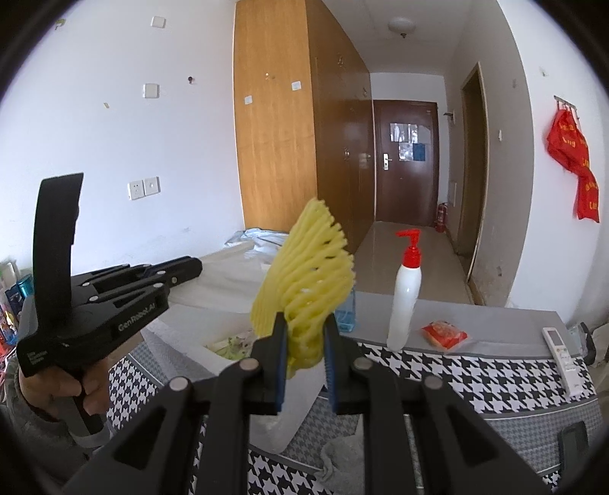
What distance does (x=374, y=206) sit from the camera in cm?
349.4

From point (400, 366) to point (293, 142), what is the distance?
4.188ft

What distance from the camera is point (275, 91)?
113.8 centimetres

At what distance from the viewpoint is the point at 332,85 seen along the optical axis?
4.379ft

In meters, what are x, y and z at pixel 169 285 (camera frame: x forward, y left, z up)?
(0.155, 0.102, -0.020)

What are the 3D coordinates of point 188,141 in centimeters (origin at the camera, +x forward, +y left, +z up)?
(104.0, 63.5, 64.3)

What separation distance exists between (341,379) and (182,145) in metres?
1.325

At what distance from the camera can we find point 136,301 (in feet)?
0.346

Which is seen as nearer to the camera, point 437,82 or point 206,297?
point 206,297

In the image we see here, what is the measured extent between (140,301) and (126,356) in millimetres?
364

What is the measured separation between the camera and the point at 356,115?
78.25 inches

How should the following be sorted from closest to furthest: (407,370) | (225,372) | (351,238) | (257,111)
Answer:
(225,372)
(407,370)
(257,111)
(351,238)

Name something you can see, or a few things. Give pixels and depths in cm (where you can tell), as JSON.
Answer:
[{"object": "white remote", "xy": [561, 352]}, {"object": "white pump bottle", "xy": [405, 301], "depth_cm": 29.7}, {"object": "red snack packet", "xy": [444, 334], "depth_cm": 32.2}, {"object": "tabletop", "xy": [476, 373], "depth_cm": 25.3}, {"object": "yellow foam net sleeve", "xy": [305, 282]}]

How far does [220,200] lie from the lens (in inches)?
53.80

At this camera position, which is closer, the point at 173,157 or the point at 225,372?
the point at 225,372

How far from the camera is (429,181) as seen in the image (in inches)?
118.04

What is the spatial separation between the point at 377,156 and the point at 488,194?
214.8 cm

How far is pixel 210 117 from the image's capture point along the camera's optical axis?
1.130 meters
